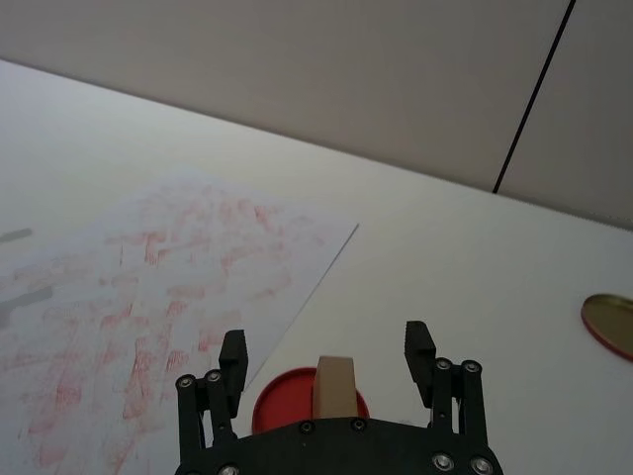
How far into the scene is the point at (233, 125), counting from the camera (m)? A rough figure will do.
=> 0.52
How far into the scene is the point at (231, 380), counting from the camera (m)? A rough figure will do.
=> 0.15
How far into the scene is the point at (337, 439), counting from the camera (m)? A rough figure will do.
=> 0.11
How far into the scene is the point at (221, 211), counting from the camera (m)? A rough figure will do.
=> 0.37
